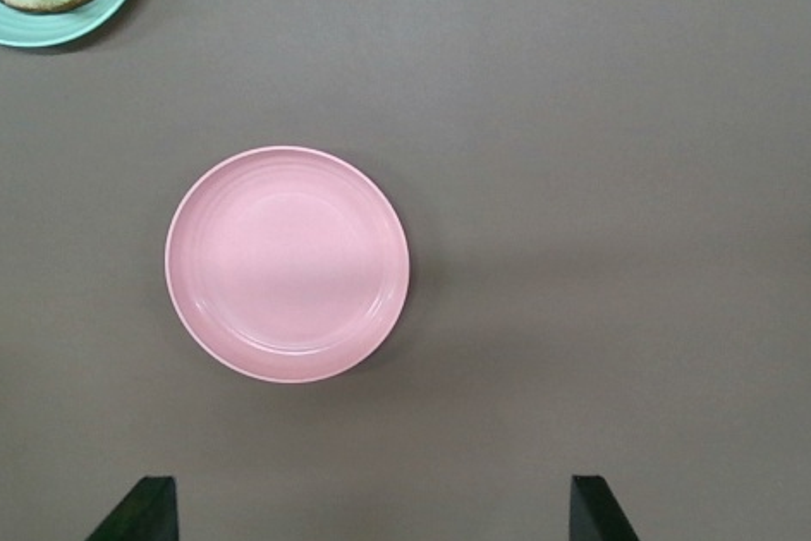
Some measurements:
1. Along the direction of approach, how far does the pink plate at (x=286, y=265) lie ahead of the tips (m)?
0.398 m.
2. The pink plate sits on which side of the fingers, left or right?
Left.
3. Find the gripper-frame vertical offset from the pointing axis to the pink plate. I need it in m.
Up 0.006 m.
